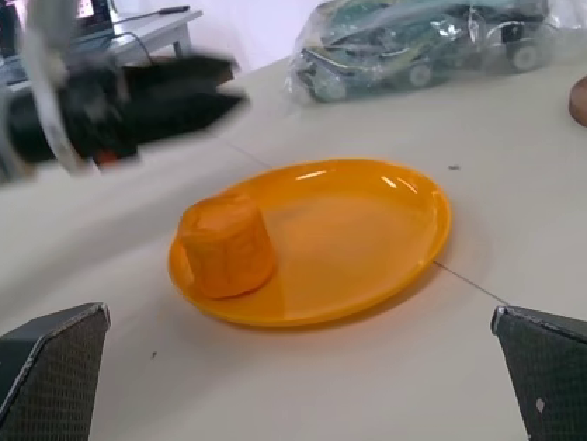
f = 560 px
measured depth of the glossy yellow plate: 38 centimeters
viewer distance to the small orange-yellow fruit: 35 centimeters
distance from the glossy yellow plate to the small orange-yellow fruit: 11 centimeters
